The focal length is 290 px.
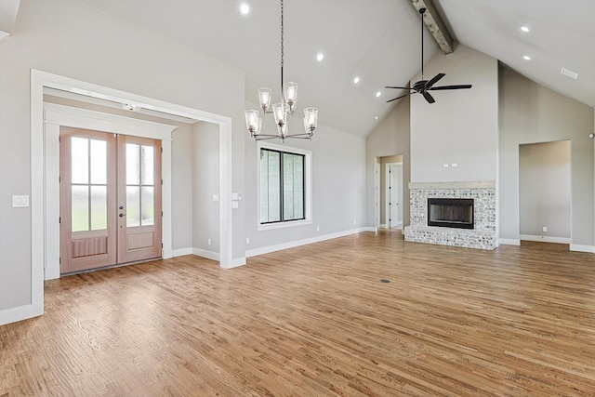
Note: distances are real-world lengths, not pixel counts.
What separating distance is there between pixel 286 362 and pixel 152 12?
443 centimetres

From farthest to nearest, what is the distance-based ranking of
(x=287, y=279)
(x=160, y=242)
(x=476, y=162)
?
(x=476, y=162)
(x=160, y=242)
(x=287, y=279)

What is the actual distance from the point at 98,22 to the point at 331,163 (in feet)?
20.2

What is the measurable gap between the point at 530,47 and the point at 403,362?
5.93 meters

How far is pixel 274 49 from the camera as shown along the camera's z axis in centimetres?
521

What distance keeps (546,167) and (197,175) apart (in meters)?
8.88

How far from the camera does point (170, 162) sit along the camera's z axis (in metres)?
6.09

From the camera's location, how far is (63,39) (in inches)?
129

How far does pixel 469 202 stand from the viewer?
729 centimetres

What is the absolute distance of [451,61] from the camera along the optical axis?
7.57 meters

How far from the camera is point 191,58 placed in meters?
4.53

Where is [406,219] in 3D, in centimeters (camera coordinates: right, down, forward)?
(348, 68, 915)

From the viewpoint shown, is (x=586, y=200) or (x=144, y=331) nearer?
(x=144, y=331)

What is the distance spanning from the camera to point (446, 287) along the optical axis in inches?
160

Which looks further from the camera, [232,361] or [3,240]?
[3,240]

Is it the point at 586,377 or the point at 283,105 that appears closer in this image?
the point at 586,377

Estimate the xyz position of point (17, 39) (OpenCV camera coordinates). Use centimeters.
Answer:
(-291, -165, 298)

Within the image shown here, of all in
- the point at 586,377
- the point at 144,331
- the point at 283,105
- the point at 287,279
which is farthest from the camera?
the point at 287,279

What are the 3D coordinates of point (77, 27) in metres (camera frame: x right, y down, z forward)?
(-2.58, -2.01, 3.37)

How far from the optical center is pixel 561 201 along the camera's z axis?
7.38 meters

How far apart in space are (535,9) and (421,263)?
419cm

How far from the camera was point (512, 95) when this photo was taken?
7.26 metres

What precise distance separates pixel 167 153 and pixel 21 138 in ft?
9.87
